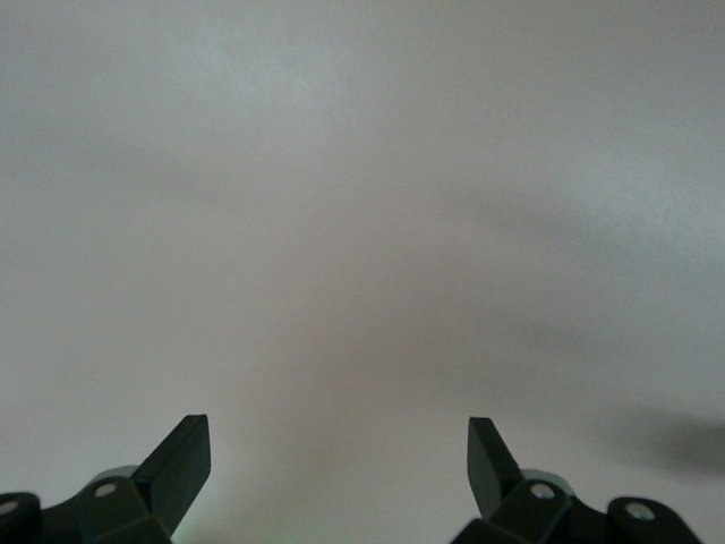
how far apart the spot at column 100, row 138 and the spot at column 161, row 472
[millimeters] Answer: Approximately 470 mm
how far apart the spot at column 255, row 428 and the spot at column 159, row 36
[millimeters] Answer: Approximately 457 mm
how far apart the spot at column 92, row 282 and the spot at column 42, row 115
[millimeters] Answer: Approximately 190 mm
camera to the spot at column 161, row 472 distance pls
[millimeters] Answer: Approximately 115 mm
